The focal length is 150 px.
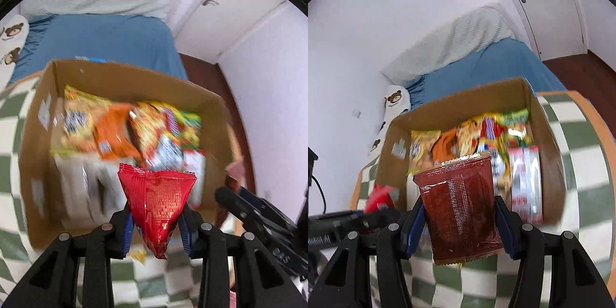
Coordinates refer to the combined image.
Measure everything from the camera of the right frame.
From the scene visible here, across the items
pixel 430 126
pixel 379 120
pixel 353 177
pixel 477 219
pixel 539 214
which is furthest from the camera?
pixel 379 120

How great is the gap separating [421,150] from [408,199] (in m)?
0.13

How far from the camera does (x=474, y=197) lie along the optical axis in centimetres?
10.1

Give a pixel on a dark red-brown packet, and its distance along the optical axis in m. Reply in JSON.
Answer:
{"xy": [461, 204], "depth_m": 0.101}

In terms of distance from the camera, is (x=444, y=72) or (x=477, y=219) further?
(x=444, y=72)

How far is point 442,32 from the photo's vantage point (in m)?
1.07

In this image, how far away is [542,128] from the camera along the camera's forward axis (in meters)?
0.22

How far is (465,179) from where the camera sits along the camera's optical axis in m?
0.10

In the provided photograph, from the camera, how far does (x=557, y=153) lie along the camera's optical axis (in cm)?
16.8

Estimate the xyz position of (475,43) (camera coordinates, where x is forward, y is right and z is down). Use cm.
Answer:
(117.2, 14.2, -112.1)

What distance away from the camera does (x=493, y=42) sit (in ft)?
3.85

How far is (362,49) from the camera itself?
3.261 ft

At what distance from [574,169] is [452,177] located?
9.69 inches

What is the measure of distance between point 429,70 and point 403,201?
4.758 feet

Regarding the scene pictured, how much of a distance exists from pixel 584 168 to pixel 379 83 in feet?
5.54

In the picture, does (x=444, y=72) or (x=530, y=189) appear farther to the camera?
(x=444, y=72)

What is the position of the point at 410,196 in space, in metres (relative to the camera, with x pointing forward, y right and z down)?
(0.346, -0.131, 0.108)

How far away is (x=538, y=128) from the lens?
0.787 ft
